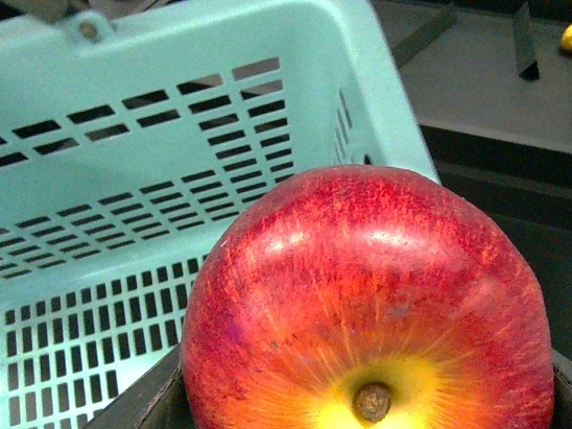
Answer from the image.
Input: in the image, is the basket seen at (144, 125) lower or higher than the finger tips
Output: higher
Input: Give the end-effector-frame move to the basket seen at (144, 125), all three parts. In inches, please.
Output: left: 4.8 / up: 0.5 / forward: 7.1
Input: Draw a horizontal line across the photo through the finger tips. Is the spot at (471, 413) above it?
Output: no
